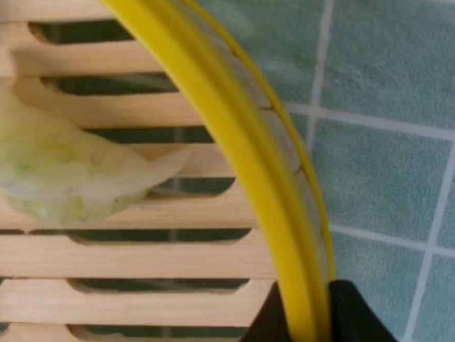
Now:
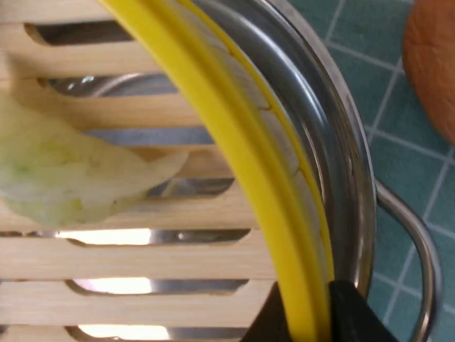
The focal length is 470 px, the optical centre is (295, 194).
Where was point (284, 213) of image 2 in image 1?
moved
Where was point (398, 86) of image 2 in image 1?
out of view
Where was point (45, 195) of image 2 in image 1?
moved
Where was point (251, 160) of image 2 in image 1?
moved
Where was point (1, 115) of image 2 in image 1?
moved
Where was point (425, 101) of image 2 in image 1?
out of view
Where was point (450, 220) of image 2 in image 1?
out of view
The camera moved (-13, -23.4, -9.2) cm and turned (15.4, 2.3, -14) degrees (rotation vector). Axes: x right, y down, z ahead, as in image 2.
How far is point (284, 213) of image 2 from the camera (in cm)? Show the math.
In image 1: it moved, so can't triangulate
Depth by eye ≈ 8.1 cm
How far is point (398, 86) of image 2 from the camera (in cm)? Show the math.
In image 1: out of view, so can't triangulate
Depth by eye ≈ 28.4 cm
